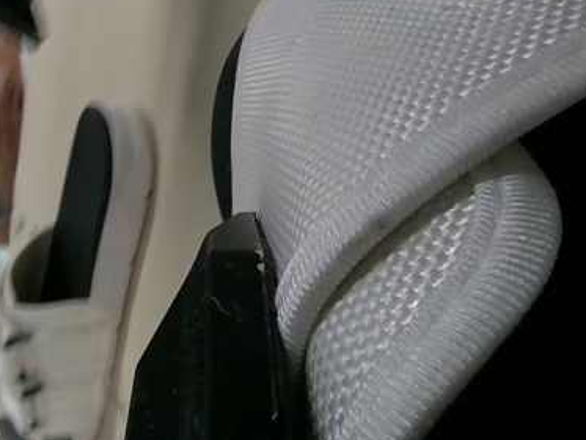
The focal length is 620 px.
lens-to-point at 335,371 distance:
0.063 m
Distance (the point at 539,178, the point at 577,2):
0.018 m
the point at 231,307 depth estimate:
0.065 m
depth at the point at 539,178:
0.065 m
depth of the point at 396,217:
0.064 m
the point at 577,2 depth (from camera):
0.063 m
